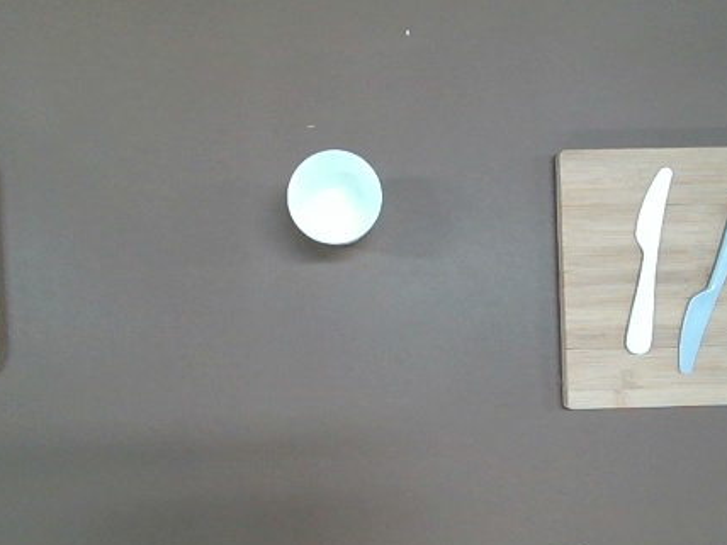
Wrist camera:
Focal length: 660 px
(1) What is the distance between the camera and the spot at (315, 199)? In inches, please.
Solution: 23.0 inches
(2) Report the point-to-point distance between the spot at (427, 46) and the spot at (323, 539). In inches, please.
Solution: 18.5 inches
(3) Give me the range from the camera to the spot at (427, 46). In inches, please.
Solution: 25.0 inches
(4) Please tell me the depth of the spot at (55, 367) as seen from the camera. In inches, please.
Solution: 24.3 inches
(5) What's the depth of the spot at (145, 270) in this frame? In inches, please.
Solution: 24.5 inches
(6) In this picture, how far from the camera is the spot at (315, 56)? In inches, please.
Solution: 25.1 inches
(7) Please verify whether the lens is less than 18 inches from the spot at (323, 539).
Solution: no
